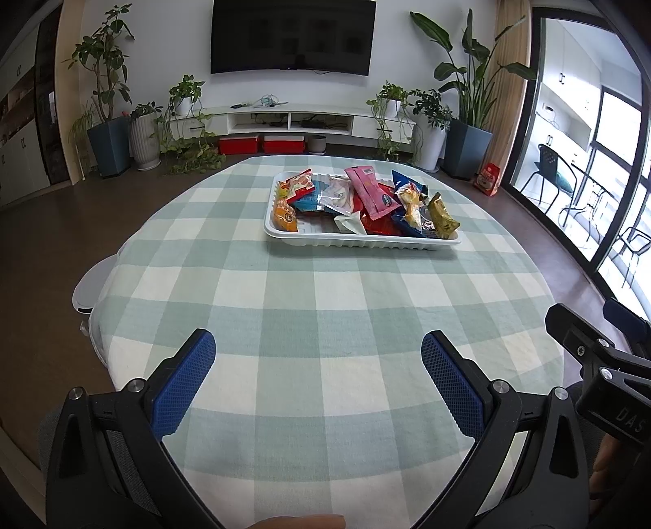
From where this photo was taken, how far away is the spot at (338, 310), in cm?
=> 26.0cm.
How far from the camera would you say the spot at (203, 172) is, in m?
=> 1.701m.
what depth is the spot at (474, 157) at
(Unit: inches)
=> 73.9in.
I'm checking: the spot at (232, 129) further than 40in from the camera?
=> Yes.
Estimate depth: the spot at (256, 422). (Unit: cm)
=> 16.8cm.
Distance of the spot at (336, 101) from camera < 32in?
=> No.
